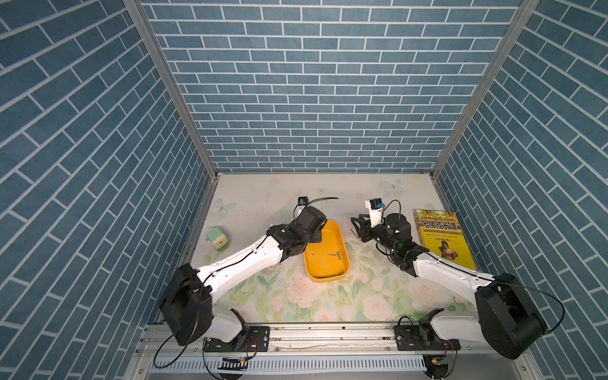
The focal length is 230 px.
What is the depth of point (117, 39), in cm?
66.1
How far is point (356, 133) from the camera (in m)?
1.09
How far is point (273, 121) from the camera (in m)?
1.03
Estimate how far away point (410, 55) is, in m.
0.83
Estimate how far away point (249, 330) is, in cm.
67.9
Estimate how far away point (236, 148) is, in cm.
114.9
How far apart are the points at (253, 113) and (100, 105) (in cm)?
50.7
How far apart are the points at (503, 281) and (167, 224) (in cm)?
102.9
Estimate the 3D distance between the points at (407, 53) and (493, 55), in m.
0.31
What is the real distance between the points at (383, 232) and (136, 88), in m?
0.90
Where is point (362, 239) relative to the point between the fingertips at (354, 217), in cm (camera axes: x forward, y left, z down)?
-8.6, -1.2, 6.7
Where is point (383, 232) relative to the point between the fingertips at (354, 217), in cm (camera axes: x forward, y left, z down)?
-12.4, -7.1, 3.7
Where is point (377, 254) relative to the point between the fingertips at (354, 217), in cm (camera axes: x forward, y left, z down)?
8.9, -11.0, 16.1
